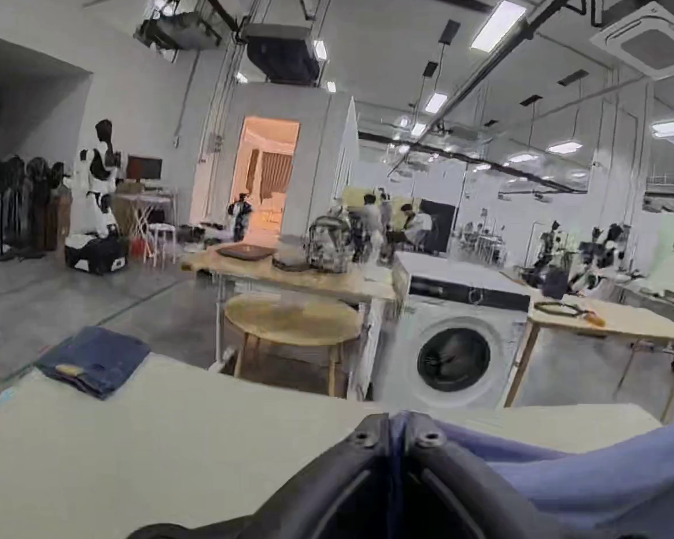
What is the Euclidean distance between the surface at (147, 381) and the surface at (199, 65)?
[1] 48.5 ft [2] 31.6 ft [3] 20.6 ft

[3]

Which is further into the scene, the surface at (199, 65) or the surface at (347, 23)?
[1] the surface at (199, 65) [2] the surface at (347, 23)

[2]

Depth to the surface at (147, 381), please.
[1] 1.6 ft [2] 4.0 ft [3] 2.5 ft

[3]

I'm wondering how far the surface at (347, 23) is from the surface at (142, 44).
[1] 7.4 ft [2] 15.1 ft

[2]

